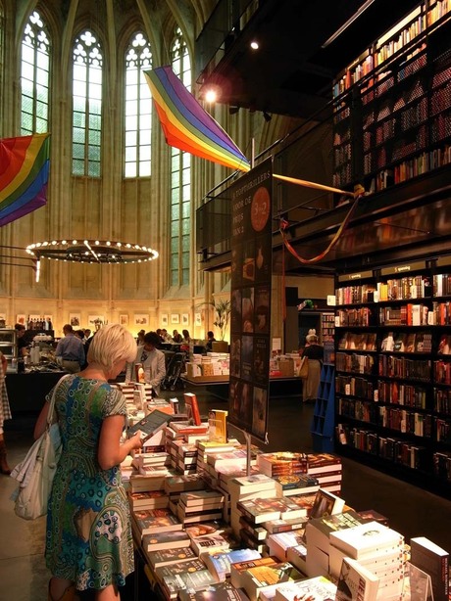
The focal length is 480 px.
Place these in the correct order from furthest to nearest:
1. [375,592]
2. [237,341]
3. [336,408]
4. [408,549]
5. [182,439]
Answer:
[336,408]
[182,439]
[237,341]
[408,549]
[375,592]

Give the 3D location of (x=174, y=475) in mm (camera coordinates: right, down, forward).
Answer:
(-330, 1121, 3055)

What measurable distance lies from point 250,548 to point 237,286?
1.37 metres

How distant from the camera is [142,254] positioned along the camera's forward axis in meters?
16.4

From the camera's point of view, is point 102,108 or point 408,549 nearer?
point 408,549

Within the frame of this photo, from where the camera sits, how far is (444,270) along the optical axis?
16.6 feet

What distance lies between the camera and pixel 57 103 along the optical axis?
2441 centimetres

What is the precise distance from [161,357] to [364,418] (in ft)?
8.72

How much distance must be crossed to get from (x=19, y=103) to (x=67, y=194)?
4.68 metres

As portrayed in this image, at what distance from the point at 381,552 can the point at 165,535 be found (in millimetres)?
1256

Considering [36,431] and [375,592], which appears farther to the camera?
[36,431]

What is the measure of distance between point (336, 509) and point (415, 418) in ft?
11.7

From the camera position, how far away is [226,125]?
18828 millimetres

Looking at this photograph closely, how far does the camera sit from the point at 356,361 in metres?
6.18

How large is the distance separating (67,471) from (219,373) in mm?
7822

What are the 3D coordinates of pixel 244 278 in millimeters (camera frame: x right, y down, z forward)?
(108, -125, 2705)

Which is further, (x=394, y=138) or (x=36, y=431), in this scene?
(x=394, y=138)

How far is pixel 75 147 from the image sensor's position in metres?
25.3

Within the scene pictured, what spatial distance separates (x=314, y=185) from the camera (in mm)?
4320

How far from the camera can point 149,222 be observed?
25578 mm

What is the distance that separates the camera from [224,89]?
846 cm

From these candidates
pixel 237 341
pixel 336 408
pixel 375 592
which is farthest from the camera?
pixel 336 408

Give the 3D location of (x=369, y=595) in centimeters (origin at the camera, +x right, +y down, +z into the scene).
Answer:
(42, 87, 141)
